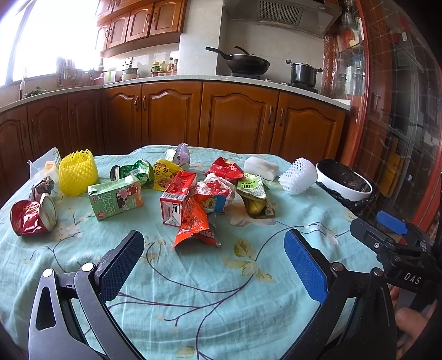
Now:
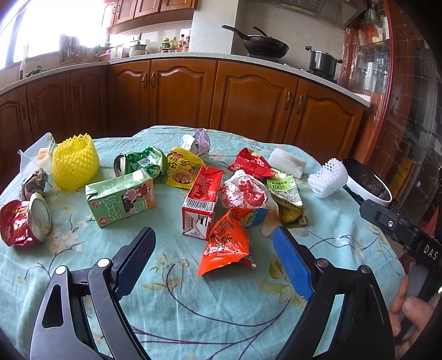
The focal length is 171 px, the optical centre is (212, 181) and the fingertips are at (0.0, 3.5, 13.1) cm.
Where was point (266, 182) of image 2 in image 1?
[237, 183]
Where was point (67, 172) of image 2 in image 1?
[71, 179]
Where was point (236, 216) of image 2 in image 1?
[198, 199]
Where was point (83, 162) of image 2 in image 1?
[85, 172]
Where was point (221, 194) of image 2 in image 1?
[194, 191]
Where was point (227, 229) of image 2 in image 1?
[192, 211]
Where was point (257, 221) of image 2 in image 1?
[218, 207]
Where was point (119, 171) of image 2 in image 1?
[114, 178]
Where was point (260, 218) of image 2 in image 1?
[221, 204]
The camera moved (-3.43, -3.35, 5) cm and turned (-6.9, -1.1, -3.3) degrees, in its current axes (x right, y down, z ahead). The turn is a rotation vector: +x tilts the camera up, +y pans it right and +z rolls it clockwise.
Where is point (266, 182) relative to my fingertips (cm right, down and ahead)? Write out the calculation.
In image 1: (237, 183)
Lens distortion: too large to triangulate
Depth ≈ 26.6 cm
Right of the camera ≈ 8.8 cm
Down from the camera ≈ 0.2 cm
From the fingertips = (right, down, depth) − fingertips = (8.8, 0.2, 26.6) − (0.0, 3.5, 13.1) = (8.8, -3.3, 13.5) cm
Between the fingers? no
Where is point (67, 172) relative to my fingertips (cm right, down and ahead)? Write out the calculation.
In image 1: (71, 179)
Lens distortion: large, but it has little effect on this depth
Without the rotation = (71, 179) rotated by (6.9, 1.1, 3.3) degrees = (76, 150)
Disparity in y = 150 − 172 = -22 px
Pixels from centre = 150 − 181 = -31 px
Depth = (focal length × move down − pixels from centre × move ahead) / disparity = (171 × (-3.35) − (-31) × 5) / (-22) = (-572.85 − (-155)) / (-22) = -417.85 / (-22) = 19.0 cm
Right of the camera ≈ -22.2 cm
Down from the camera ≈ -1.5 cm
From the fingertips = (right, down, depth) − fingertips = (-22.2, -1.5, 19.0) − (0.0, 3.5, 13.1) = (-22.2, -5.0, 5.9) cm
Between the fingers? no
